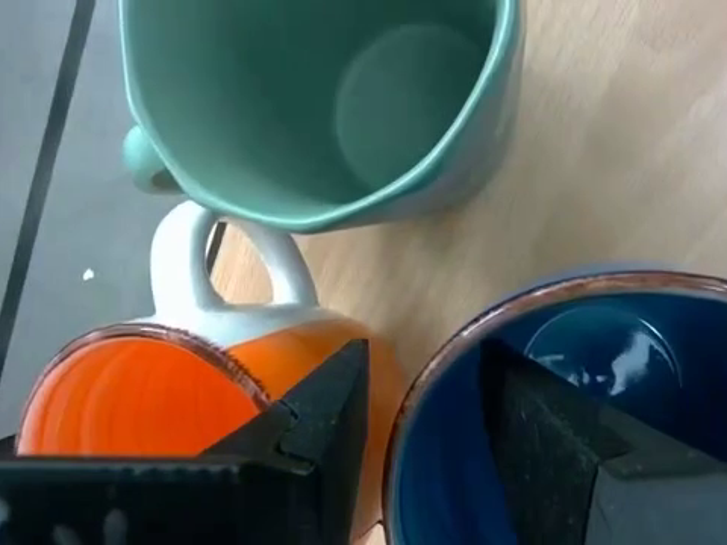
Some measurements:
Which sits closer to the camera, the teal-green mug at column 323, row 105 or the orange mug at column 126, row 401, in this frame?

the orange mug

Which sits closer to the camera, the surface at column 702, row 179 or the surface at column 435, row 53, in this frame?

the surface at column 702, row 179

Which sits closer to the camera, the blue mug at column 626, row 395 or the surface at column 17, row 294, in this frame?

the blue mug at column 626, row 395

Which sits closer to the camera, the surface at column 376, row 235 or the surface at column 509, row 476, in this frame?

the surface at column 509, row 476

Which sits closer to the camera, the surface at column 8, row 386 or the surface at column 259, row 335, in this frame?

the surface at column 259, row 335

